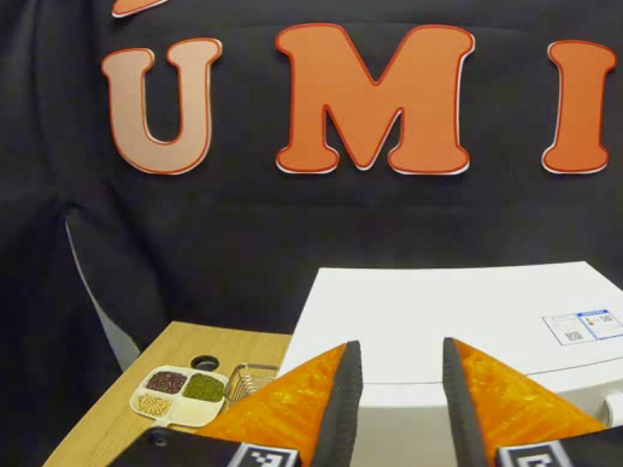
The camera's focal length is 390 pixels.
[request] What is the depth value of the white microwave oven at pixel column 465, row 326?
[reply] Roughly 38.1 centimeters from the viewpoint.
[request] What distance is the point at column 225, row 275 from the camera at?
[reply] Roughly 86.8 centimeters from the viewpoint.
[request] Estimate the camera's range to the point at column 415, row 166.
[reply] It's about 67.3 centimeters away.
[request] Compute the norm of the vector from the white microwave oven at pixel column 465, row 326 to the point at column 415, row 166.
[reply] Estimated: 39.0 centimeters.
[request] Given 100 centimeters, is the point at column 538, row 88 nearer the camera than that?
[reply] Yes
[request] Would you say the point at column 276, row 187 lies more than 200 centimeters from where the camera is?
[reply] No
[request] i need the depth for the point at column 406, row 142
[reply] Somewhere near 65.8 centimeters.
